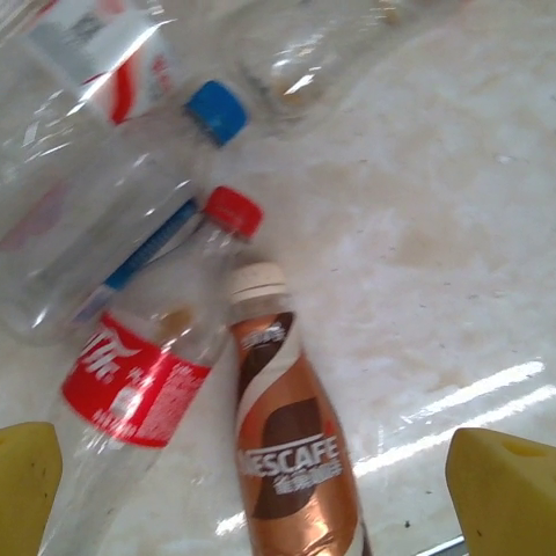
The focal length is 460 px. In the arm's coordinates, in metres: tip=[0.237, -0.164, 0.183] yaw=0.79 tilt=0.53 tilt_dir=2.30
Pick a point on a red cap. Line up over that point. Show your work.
Red cap: pixel (231, 209)
Going straight down, the gripper lands at: (244, 369)
Gap right in the picture ≈ -0.007 m
Gap up in the picture ≈ 0.080 m
Picture right, in the arm's axes = (cos(yaw), sin(yaw)) = (cos(0.79), sin(0.79)) = (0.704, 0.710)
Picture up, in the arm's axes = (-sin(yaw), cos(yaw)) = (-0.710, 0.704)
Move = gap right · picture right + gap up · picture up = -0.007 · (0.704, 0.710) + 0.080 · (-0.710, 0.704) = (-0.062, 0.051) m
Target = tip + move = (0.237, -0.164) + (-0.062, 0.051) = (0.175, -0.113) m
Length of the move = √((-0.062)² + 0.051²) = 0.080 m
Lined up before moving (within 0.02 m)? 0.080 ≥ 0.02, so no
